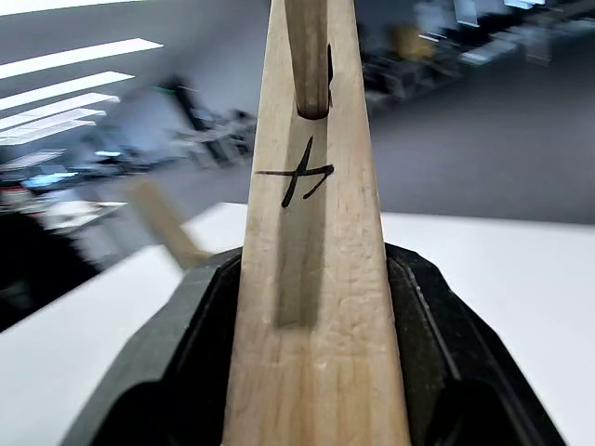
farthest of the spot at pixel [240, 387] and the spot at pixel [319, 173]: The spot at pixel [319, 173].
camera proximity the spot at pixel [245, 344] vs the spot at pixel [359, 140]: The spot at pixel [245, 344].
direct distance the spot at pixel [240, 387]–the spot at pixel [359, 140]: 8.2 cm.
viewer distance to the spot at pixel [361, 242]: 8.0 cm.
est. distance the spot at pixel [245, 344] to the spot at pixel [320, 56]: 8.8 cm.
